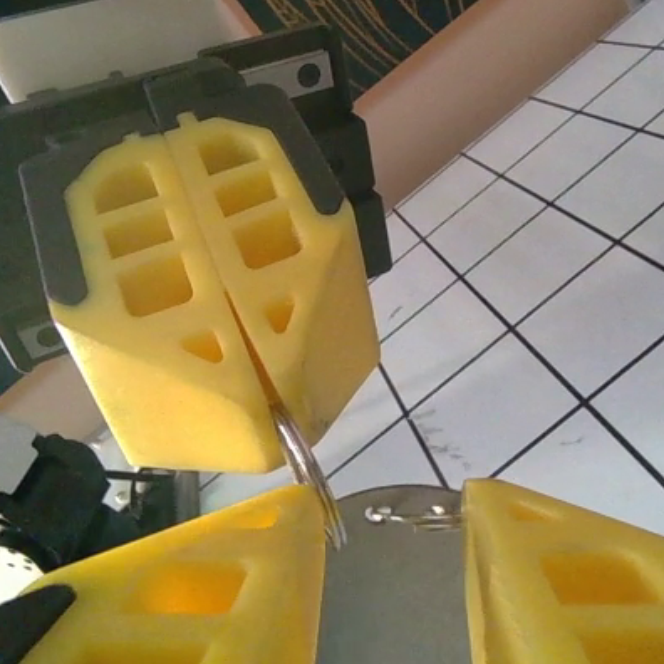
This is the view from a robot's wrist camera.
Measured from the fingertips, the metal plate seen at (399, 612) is 12.5 in away.
